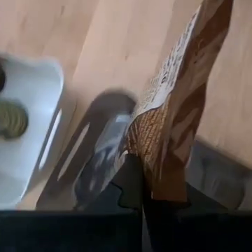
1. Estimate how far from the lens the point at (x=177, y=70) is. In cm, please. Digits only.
7.7
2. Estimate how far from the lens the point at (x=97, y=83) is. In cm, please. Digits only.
27.3
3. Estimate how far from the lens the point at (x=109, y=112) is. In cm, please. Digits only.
20.9
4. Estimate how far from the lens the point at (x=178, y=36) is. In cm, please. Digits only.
27.5
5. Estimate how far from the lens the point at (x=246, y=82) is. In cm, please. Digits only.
26.8
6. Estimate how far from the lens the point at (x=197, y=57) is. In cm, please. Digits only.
7.6
